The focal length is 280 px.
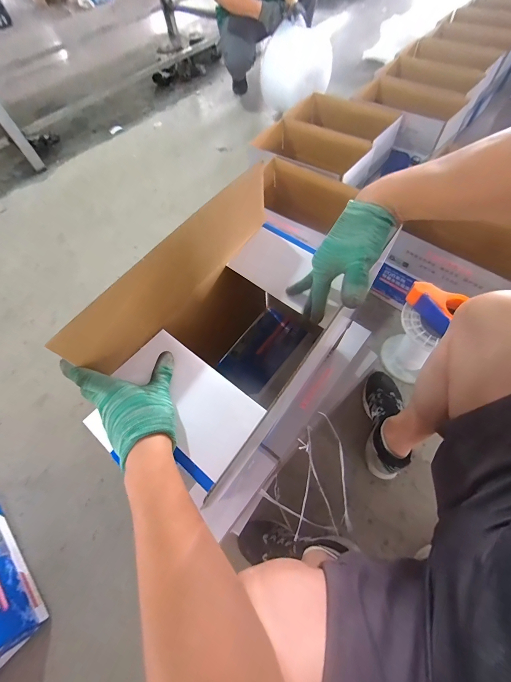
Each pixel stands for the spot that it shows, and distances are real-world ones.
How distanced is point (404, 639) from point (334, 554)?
11.35 inches

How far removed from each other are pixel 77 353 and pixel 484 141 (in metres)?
0.49

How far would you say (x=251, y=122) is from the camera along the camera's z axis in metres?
1.73

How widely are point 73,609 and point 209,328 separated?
0.77 m

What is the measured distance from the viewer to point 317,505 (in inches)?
28.46

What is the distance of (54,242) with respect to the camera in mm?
1199

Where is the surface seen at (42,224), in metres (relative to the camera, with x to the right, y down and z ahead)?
(-0.970, -0.530, 1.282)

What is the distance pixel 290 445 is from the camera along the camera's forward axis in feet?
2.06

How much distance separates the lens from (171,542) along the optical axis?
0.839 ft

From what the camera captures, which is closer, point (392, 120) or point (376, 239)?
point (376, 239)

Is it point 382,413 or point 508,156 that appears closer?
point 508,156

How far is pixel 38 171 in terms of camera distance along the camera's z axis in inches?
58.77

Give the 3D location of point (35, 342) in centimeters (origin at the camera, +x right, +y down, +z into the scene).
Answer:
(-82.0, 0.5, 104.9)

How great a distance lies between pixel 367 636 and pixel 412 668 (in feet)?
0.16

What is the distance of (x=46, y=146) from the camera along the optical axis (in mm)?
1622

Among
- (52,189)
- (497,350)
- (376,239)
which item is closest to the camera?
(376,239)

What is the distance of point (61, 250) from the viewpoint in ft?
3.87

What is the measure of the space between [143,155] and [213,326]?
134.6cm

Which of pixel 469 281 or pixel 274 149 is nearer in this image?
pixel 469 281

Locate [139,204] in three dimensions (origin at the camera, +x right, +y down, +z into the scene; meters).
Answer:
(-0.516, -0.611, 1.257)

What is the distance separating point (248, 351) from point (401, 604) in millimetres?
517

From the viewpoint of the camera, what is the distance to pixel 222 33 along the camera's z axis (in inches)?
60.06

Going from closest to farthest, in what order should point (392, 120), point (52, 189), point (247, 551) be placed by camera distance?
point (247, 551) < point (392, 120) < point (52, 189)
